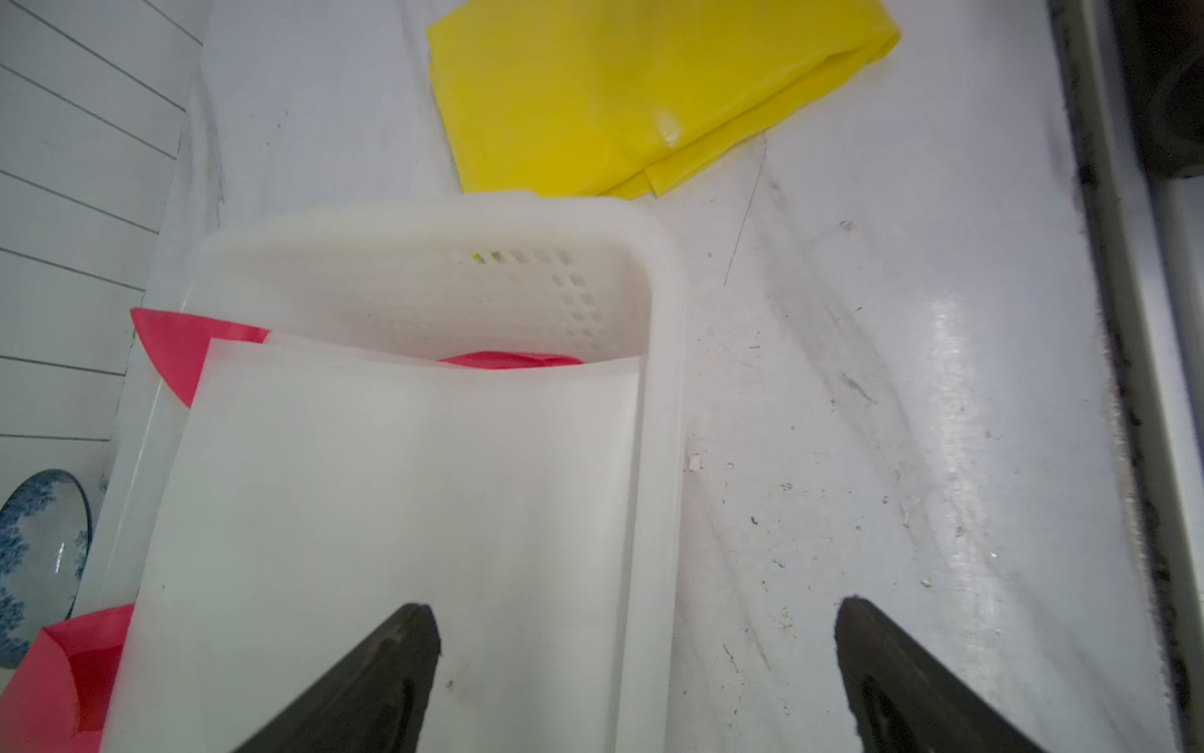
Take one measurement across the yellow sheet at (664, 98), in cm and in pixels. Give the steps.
Actual span ≈ 24.3 cm
Edge pixels: (436, 98), (816, 98)
Apparent span = 816 - 436 = 380 px
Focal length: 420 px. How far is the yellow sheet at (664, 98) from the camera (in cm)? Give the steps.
Distance from the camera = focal length × actual span / apparent span = 420 × 24.3 / 380 = 26.9 cm
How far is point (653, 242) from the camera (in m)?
0.141
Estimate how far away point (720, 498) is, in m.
0.217
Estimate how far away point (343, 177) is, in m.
0.329
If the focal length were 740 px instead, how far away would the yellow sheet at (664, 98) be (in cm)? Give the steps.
Distance from the camera = focal length × actual span / apparent span = 740 × 24.3 / 380 = 47.3 cm
